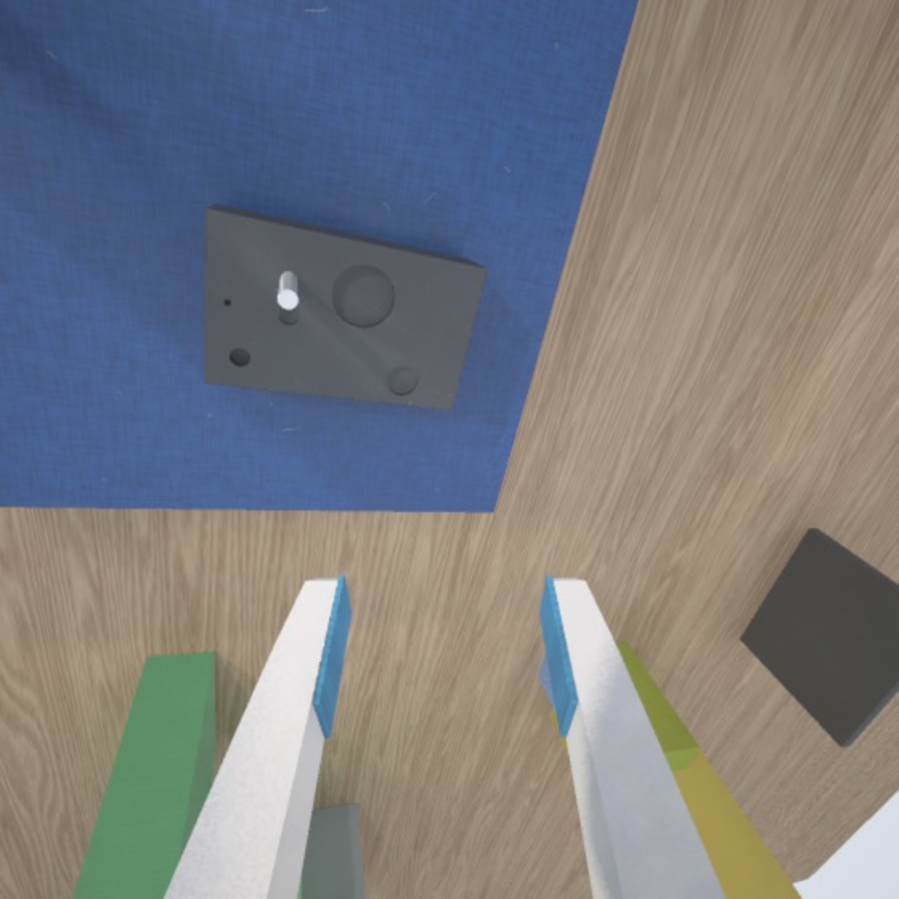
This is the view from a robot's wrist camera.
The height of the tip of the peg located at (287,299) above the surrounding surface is 5 cm.
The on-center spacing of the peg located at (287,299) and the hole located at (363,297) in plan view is 4 cm.
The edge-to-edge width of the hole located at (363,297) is 4 cm.
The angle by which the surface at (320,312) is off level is 0°.
